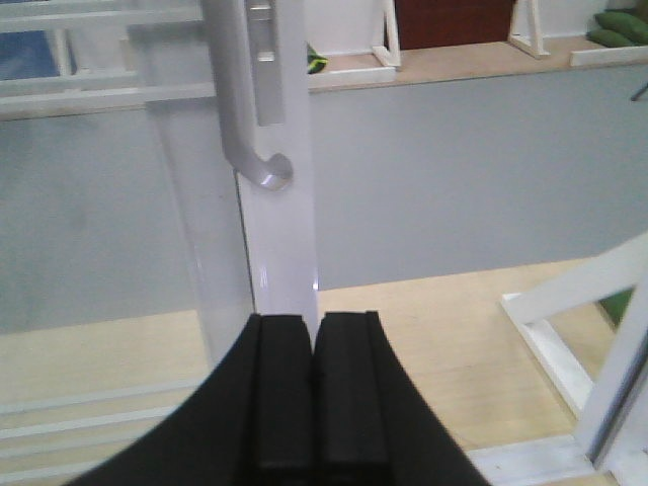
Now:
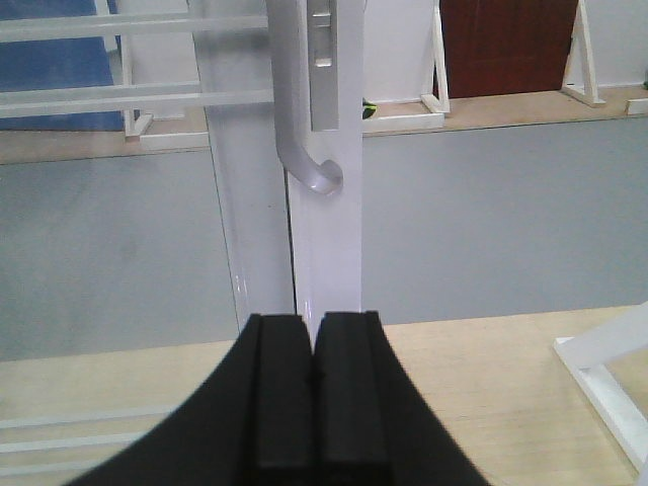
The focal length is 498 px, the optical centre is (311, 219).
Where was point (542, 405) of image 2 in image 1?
[489, 359]
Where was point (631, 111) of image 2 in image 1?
[574, 63]
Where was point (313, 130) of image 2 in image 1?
[259, 125]
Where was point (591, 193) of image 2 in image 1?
[536, 148]
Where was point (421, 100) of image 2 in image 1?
[372, 52]
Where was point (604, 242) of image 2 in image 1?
[548, 196]
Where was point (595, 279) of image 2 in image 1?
[539, 234]
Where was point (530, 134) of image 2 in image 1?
[478, 87]
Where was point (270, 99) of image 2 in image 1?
[213, 94]
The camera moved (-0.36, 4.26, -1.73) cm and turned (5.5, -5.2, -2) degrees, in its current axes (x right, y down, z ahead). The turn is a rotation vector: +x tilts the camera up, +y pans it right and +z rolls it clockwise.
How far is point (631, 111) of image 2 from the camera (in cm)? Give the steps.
Match in image 1: (574, 63)
Lens distortion: small
With the camera's turn undone = (574, 63) rotated by (-5.5, 5.2, 2) degrees = (632, 117)
Shift in y = 117 - 111 = 6 px, too small to triangulate
Depth by eye: about 292.2 cm
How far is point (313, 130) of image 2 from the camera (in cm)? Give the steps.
Match in image 1: (259, 125)
Lens distortion: small
With the camera's turn undone = (259, 125) rotated by (-5.5, 5.2, 2) degrees = (307, 173)
Shift in y = 173 - 130 = 43 px
Pixels from centre = 173 - 219 = -46 px
Depth = (focal length * move down - pixels from centre * move ahead) / shift = (498 * 4.26 - (-46) * (-1.73)) / 43 = (2121.48 - 79.58) / 43 = 2041.9 / 43 = 47.5 cm
